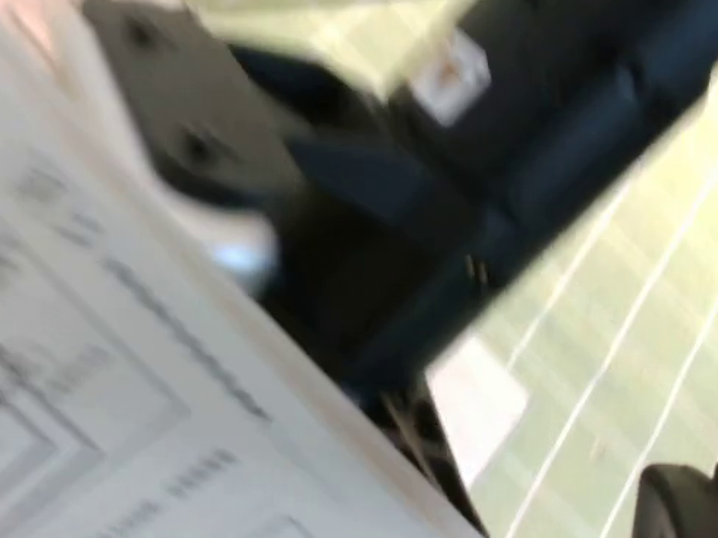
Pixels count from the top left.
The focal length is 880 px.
Going by depth from the camera, is pixel x=491, y=447 the nearer one relative to pixel x=715, y=443? True or false?
=> true
is pixel x=671, y=491 further away than 7.3 cm from cam
True or false?
=> true
Is pixel x=605, y=247 farther from the camera than pixel x=575, y=459, or is it the other way around?
=> pixel x=605, y=247
Of pixel x=243, y=2 and pixel x=632, y=238, which is a longer way from the camera?
=> pixel x=632, y=238
Distance from pixel x=715, y=443 to pixel x=491, y=447 (centimeters)?
=> 14.7 cm
What's the spatial distance between pixel x=671, y=491 and pixel x=575, y=459 (centimeters)?
=> 33.1 cm
